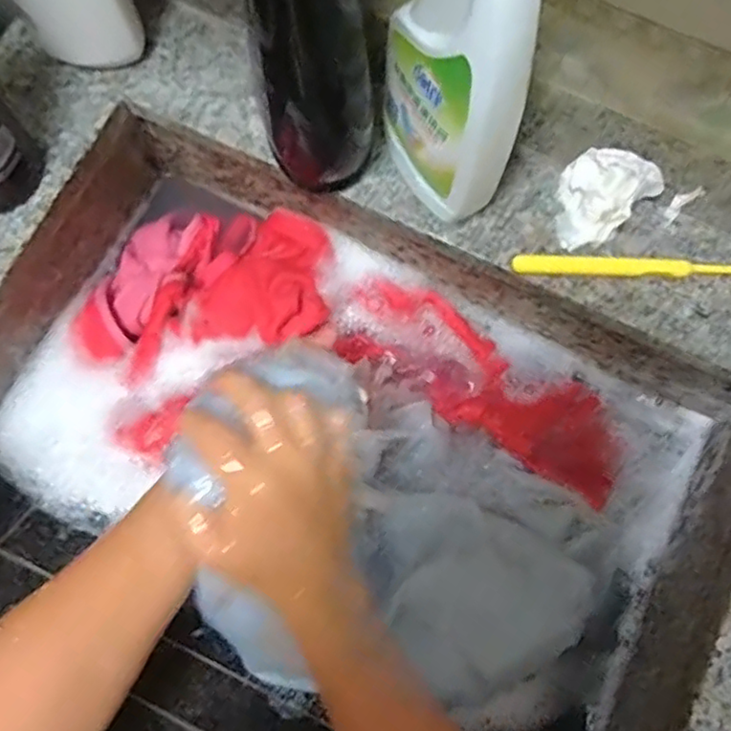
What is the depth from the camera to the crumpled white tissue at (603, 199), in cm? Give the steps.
Edges: (559, 246), (654, 163)
Real span parallel to the image plane: about 8.2 cm
Span in the image = sqrt((654 - 559)^2 + (246 - 163)^2) = 126 px
Focal length: about 640 px
Depth = focal length * real span / span in the image = 640 * 8.2 / 126 = 41.7 cm
